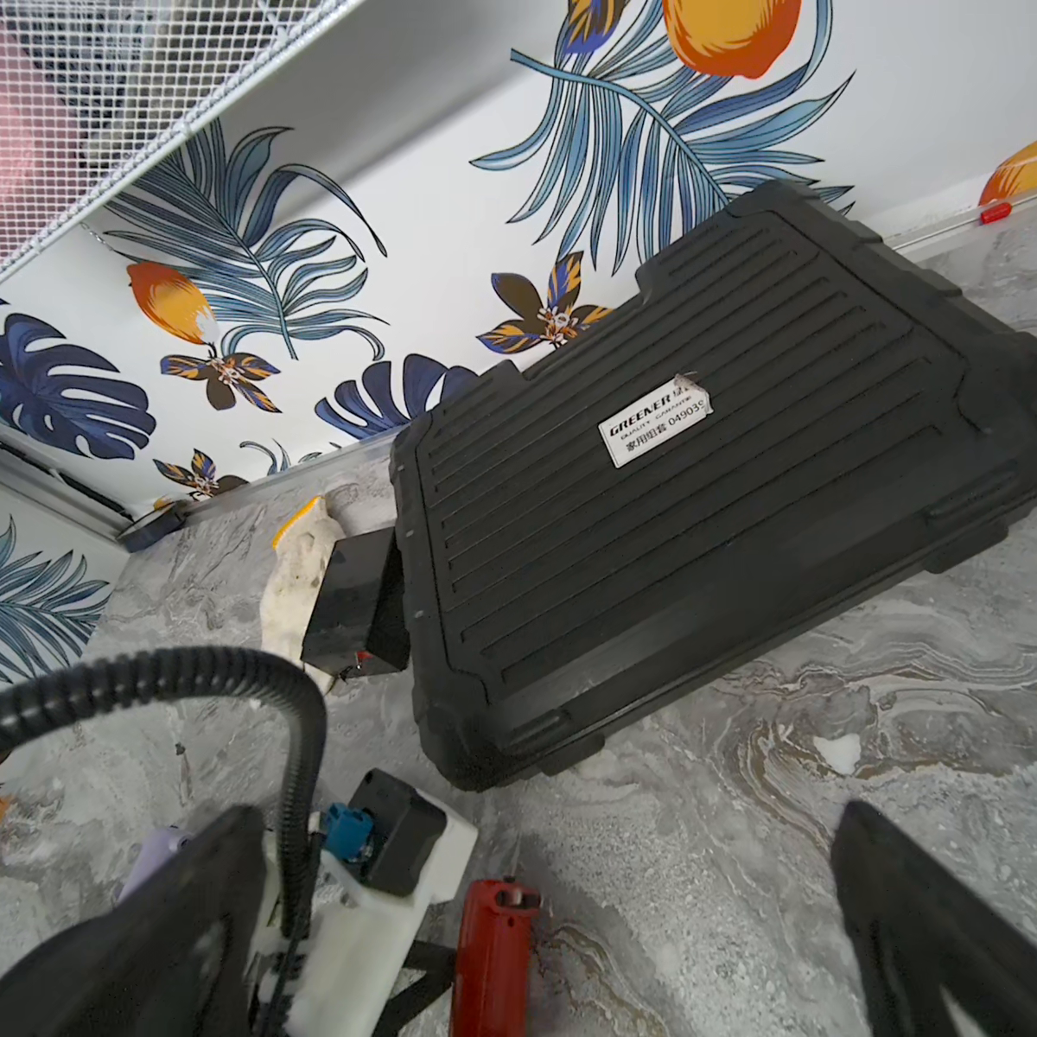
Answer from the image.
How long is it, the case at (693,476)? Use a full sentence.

The physical length of the case at (693,476) comes to roughly 35.9 cm.

